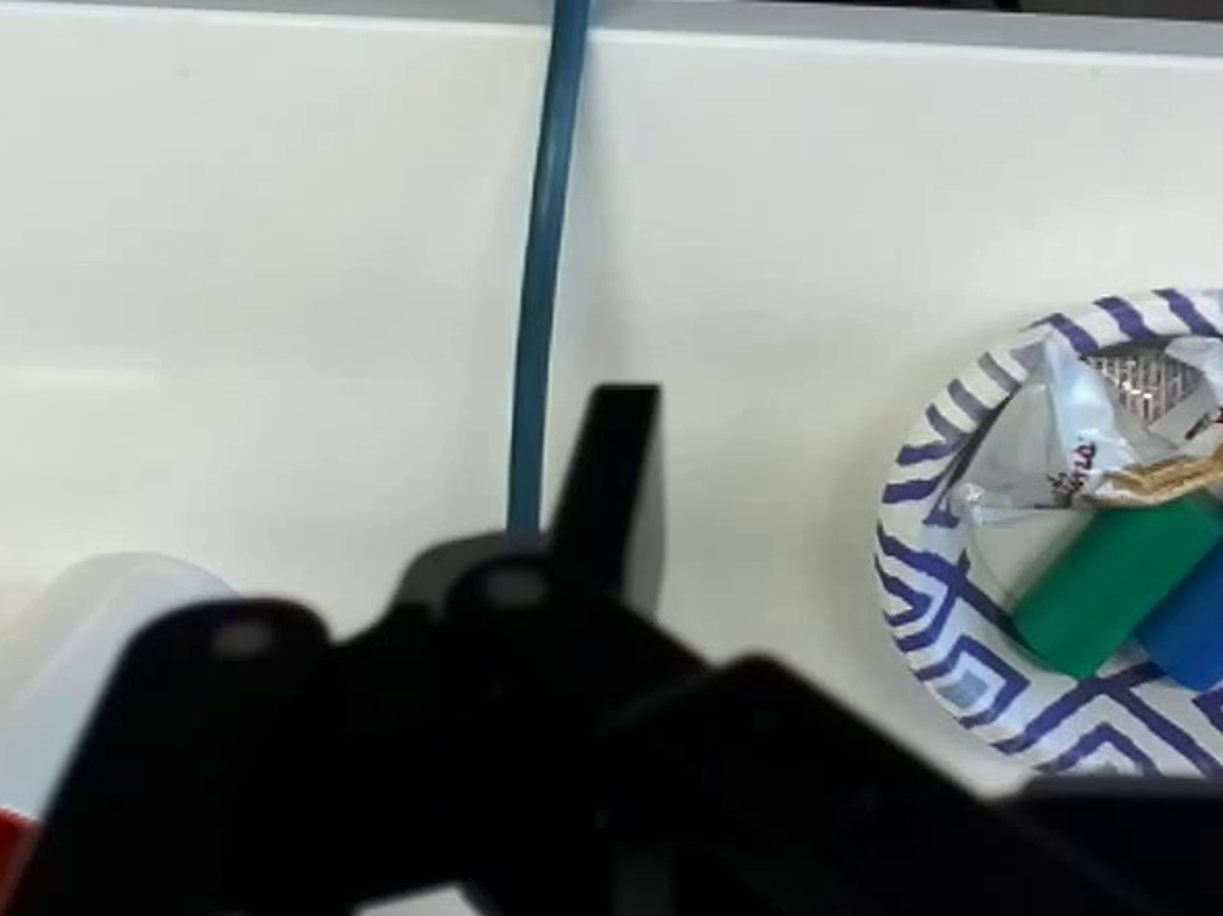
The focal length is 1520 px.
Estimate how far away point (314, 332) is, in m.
0.418
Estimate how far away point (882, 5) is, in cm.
41.7
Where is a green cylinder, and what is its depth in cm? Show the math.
Position in the image: (1143, 546)
Opposite edges: (1079, 535), (1155, 605)
Apparent size = sqrt((1155 - 1079)**2 + (605 - 535)**2) = 103 px
Real size ~ 2.7 cm
Depth = focal length * real size / apparent size = 1520 * 2.7 / 103 = 39.8 cm
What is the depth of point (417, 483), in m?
0.436
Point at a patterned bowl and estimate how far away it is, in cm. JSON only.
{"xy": [1114, 722], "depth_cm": 42.8}
